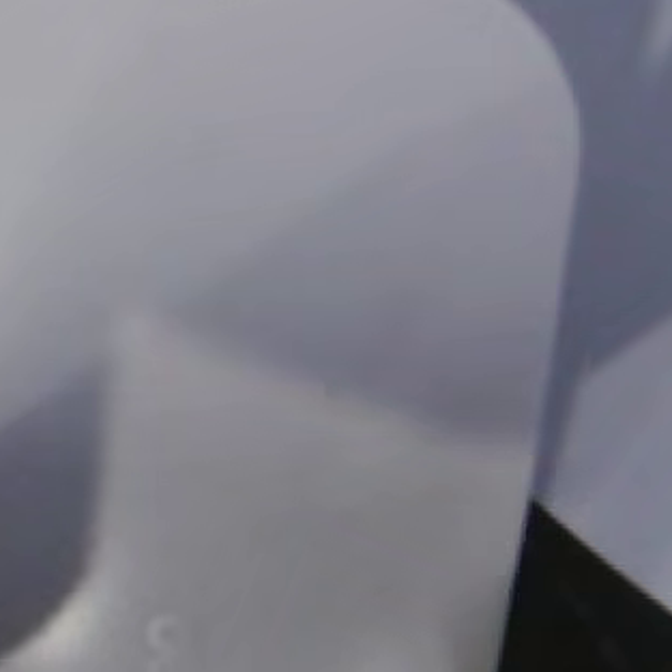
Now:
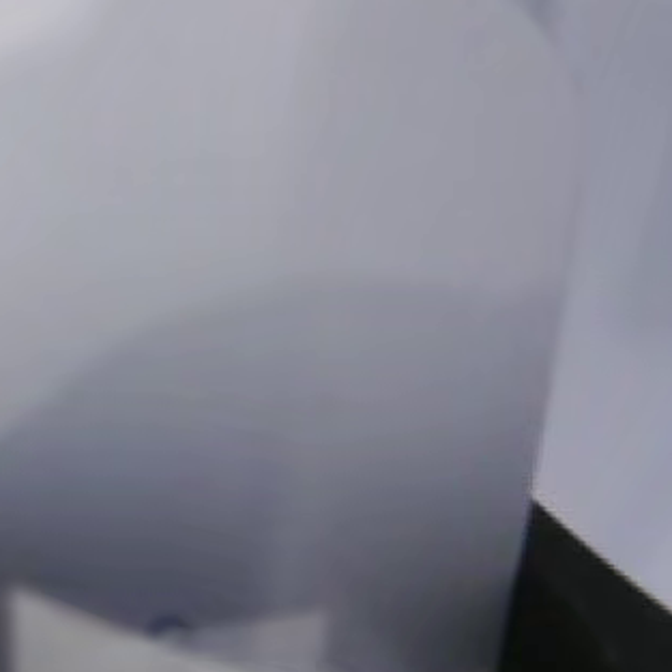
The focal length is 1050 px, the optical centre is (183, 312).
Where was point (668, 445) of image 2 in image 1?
out of view
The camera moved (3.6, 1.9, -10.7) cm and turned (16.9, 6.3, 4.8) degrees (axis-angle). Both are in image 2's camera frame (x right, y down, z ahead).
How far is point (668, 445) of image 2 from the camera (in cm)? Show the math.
Match in image 1: out of view, so can't triangulate
Depth: about 25.0 cm
